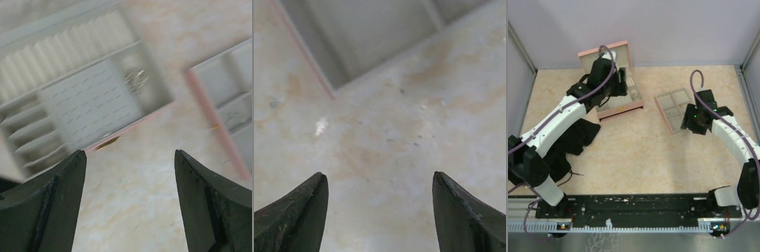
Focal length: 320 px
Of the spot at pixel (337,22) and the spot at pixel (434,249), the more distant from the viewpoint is the spot at pixel (434,249).
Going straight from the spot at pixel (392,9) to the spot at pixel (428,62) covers 4.3 centimetres.
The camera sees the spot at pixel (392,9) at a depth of 21.4 centimetres.
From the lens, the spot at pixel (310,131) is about 26.6 centimetres away.
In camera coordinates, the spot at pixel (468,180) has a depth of 24.3 centimetres.
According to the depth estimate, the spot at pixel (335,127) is 25.8 centimetres from the camera.
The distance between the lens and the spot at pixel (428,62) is 22.0 centimetres.
